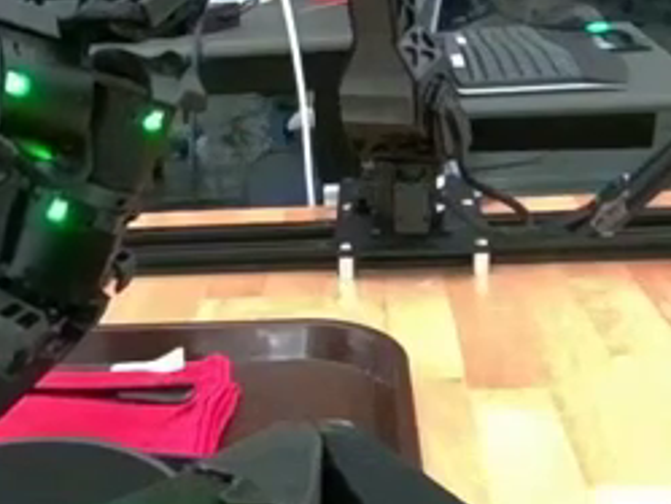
<question>Distance of pixel (x=419, y=41) from the lens? [centimeters] Format: JSON</question>
<answer>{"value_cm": 66.3}</answer>
<question>Which is farther away in this picture, pixel (x=171, y=365) or pixel (x=392, y=63)? Format: JSON</question>
<answer>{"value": "pixel (x=392, y=63)"}</answer>
<question>How far from the camera would you say pixel (x=583, y=273) is? [centimeters] Format: JSON</question>
<answer>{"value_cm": 70.0}</answer>
<question>Work out how far pixel (x=392, y=63) is from pixel (x=583, y=273). [centimeters] Format: JSON</question>
<answer>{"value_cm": 22.1}</answer>
<question>Now determine: pixel (x=262, y=381) or pixel (x=278, y=82), which is farther from the camera? Format: JSON</question>
<answer>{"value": "pixel (x=278, y=82)"}</answer>
